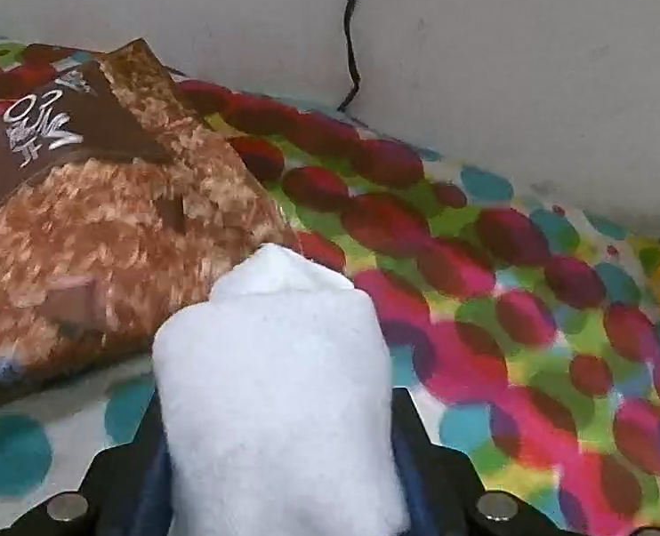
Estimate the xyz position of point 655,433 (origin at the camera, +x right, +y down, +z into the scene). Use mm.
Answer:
(110, 55, 154)

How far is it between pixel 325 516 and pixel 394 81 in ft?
0.61

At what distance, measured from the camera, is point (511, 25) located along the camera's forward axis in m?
0.19

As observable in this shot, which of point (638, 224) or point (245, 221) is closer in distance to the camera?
point (245, 221)

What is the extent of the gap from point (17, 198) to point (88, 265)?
30 mm

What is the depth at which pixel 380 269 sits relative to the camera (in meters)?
0.18

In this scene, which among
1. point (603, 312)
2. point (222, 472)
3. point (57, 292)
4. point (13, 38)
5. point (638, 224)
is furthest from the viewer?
point (13, 38)

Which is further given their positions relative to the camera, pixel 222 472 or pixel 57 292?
pixel 57 292

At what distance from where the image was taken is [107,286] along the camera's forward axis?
12.4 cm

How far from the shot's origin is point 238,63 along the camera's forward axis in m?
0.24

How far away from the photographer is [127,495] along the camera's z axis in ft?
0.26

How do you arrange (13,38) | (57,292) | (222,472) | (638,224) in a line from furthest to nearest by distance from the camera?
(13,38) > (638,224) > (57,292) > (222,472)

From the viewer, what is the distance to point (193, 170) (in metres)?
0.17

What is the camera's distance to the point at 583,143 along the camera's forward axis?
21.3cm

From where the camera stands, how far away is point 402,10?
201 mm

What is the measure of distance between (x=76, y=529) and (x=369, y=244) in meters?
0.14

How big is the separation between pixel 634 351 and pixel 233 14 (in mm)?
216

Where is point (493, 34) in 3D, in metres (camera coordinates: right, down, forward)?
(0.066, -0.092, 0.196)

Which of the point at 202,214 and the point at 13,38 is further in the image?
the point at 13,38

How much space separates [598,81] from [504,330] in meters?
0.11

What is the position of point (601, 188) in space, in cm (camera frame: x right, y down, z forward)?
(12.3, -3.5, 22.4)

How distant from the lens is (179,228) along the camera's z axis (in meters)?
0.15

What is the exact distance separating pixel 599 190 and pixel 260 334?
189 millimetres
